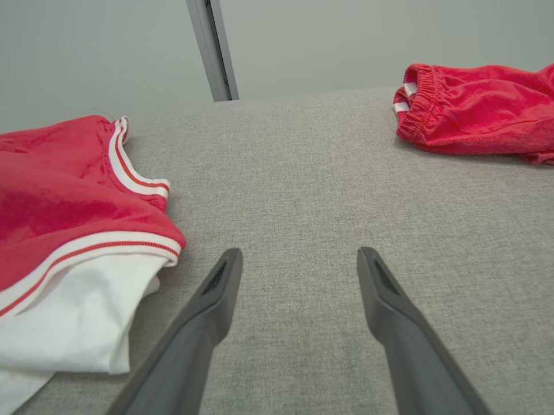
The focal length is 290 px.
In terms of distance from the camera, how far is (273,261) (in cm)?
16.5

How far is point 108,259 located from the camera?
0.449 feet

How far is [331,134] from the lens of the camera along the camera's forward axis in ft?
0.873

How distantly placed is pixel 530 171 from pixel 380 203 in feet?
0.411

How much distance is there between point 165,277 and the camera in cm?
16.5

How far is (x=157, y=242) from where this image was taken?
14.5cm

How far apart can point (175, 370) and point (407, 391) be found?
52 millimetres

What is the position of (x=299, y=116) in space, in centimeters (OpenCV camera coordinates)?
(2.4, -9.8, 30.3)

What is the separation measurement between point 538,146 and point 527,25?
2.058ft

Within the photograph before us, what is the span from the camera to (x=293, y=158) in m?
0.238

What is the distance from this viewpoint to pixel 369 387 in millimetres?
115

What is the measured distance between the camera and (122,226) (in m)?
0.149

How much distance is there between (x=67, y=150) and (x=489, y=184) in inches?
13.98

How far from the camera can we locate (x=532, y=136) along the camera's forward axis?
0.625 ft

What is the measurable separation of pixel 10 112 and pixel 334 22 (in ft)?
2.743

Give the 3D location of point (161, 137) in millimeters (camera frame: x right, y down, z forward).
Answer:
(-116, -71, 291)

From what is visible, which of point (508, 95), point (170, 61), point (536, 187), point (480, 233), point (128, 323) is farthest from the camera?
point (170, 61)

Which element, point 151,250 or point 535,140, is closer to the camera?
point 151,250

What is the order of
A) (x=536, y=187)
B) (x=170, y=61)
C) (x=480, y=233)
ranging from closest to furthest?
(x=480, y=233) → (x=536, y=187) → (x=170, y=61)

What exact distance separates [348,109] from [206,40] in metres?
0.462

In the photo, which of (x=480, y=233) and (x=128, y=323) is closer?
(x=128, y=323)

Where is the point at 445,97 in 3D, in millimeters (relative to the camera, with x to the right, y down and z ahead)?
(135, -88, 217)

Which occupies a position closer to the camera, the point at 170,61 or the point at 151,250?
the point at 151,250
